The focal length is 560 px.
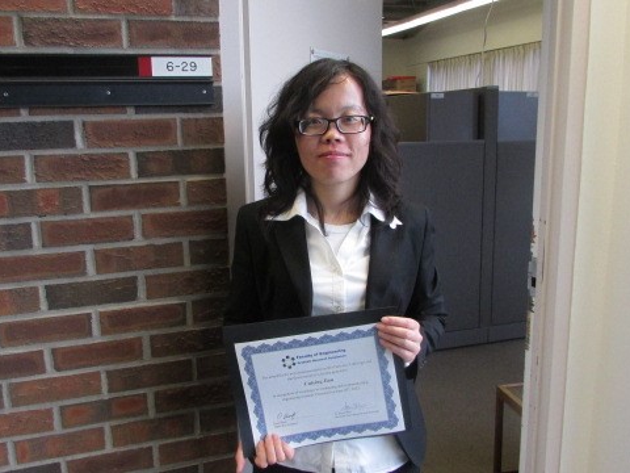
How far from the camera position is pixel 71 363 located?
1.14 m

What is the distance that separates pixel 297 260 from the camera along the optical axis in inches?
42.6

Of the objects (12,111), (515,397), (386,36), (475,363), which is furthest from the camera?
(386,36)

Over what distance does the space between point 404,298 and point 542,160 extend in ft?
2.34

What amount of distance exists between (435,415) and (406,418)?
7.41 feet

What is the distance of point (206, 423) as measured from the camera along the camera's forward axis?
4.16 feet

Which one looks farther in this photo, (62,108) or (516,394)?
(516,394)

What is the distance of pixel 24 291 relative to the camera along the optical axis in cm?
108

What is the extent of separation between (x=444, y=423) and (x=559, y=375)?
5.28ft

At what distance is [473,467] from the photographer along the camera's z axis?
8.96ft

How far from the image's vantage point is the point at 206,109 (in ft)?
3.77

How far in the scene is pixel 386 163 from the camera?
115 cm

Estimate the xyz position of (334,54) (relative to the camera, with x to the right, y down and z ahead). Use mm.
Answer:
(56, -547, 1687)

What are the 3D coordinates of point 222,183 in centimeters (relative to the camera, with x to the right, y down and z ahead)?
(-20, -11, 119)

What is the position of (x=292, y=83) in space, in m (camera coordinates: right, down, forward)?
(-0.04, -0.29, 1.07)

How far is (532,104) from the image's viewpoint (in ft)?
13.8

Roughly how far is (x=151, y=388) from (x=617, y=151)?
4.34 feet

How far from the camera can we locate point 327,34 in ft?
5.39

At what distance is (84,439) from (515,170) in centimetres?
362

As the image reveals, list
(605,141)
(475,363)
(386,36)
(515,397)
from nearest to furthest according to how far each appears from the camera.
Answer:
(605,141) → (515,397) → (475,363) → (386,36)

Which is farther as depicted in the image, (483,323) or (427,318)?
(483,323)

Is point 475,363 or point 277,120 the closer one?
point 277,120

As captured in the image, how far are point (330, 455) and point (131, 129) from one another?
2.50 ft
